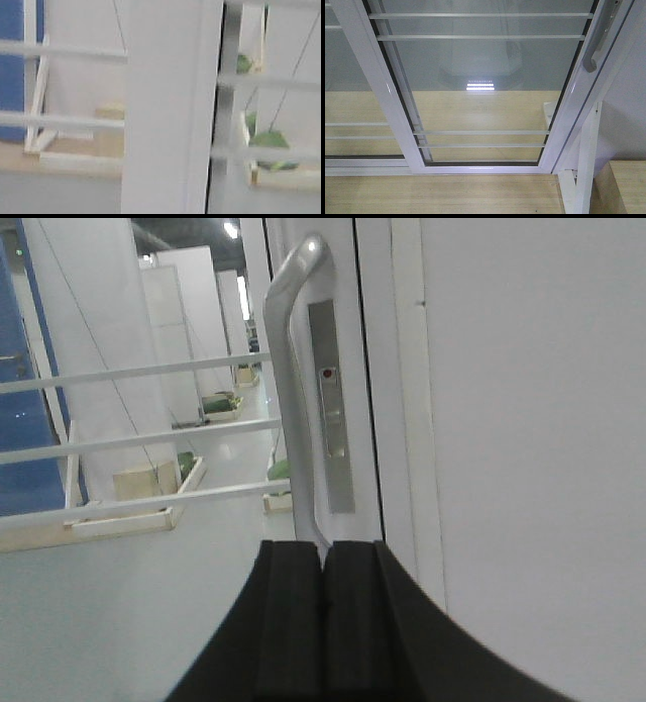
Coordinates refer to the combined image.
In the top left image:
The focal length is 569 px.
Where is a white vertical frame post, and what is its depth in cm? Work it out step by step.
Position in the image: (166, 61)
Edges: (127, 81), (215, 85)
Size in pixels = √((215 - 127)² + (85 - 81)²) = 88 px
Actual size ≈ 7.6 cm
Distance = focal length · actual size / size in pixels = 569 · 7.6 / 88 = 49.1 cm
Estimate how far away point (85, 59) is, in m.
0.520
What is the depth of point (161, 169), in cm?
51.1
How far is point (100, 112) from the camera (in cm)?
52.4
